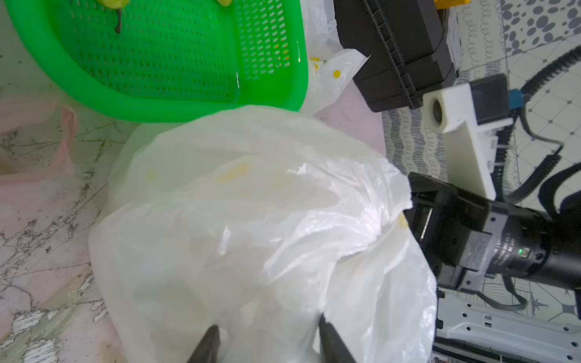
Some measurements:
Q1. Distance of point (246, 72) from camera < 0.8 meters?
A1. yes

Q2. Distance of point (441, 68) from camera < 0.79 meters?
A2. yes

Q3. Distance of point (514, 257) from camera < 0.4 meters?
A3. yes

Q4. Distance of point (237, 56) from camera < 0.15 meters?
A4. no

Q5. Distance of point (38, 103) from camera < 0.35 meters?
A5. yes

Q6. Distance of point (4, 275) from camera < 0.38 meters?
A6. yes

